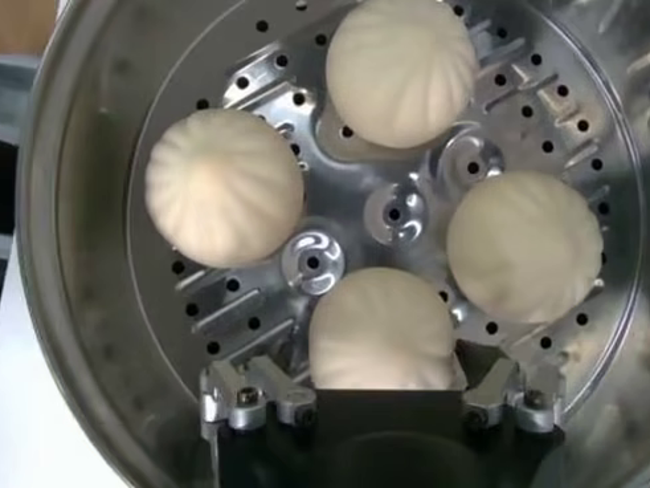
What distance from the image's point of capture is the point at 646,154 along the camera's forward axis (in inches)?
8.55

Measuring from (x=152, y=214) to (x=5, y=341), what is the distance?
0.277 meters

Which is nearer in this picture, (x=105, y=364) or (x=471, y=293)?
(x=105, y=364)

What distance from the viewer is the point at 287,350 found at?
0.233 m

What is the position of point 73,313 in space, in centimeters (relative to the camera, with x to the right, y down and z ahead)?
(-9.6, 2.7, 17.2)

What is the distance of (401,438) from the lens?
0.139 m

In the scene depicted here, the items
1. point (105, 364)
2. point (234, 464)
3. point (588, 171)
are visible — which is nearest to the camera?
point (234, 464)

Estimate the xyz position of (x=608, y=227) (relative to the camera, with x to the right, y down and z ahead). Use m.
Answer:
(0.158, -0.009, 0.230)

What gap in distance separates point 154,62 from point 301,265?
126 millimetres

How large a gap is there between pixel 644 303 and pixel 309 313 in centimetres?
17.7

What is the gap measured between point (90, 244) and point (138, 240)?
1.33 inches

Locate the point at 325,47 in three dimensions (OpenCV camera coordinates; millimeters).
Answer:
(0, -109, 241)

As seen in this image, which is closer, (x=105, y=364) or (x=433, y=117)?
(x=105, y=364)

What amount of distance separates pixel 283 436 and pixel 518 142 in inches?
7.61

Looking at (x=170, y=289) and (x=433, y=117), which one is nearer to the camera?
(x=433, y=117)

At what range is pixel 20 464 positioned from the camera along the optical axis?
0.378 meters

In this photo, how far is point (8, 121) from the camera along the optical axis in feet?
3.239

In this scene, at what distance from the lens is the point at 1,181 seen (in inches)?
30.94

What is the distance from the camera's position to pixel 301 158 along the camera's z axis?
0.239 m

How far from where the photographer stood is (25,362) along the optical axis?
382 mm

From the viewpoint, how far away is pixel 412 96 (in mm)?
200

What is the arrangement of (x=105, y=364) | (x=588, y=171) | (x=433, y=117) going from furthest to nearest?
(x=588, y=171), (x=433, y=117), (x=105, y=364)

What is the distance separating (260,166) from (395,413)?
116mm
